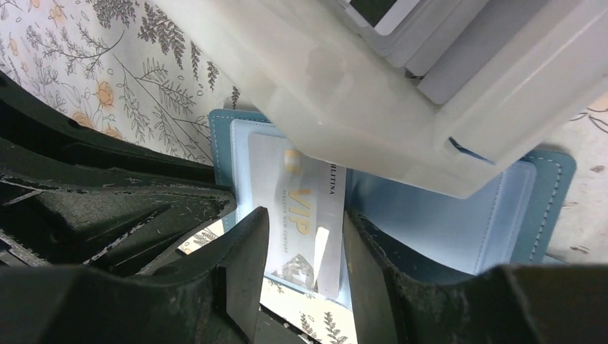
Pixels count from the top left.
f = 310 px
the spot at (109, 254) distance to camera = 146 mm
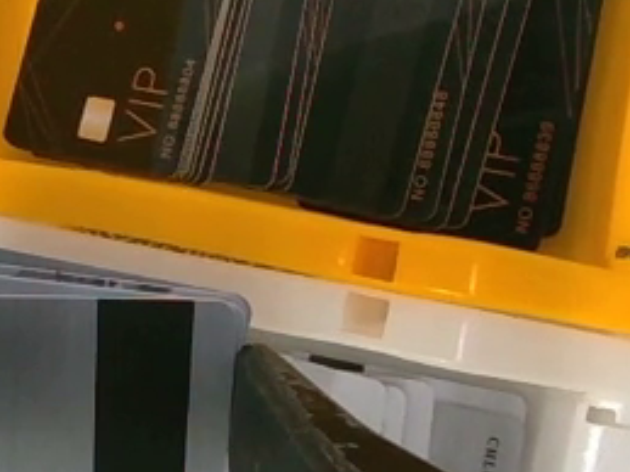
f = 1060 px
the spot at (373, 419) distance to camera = 249 mm
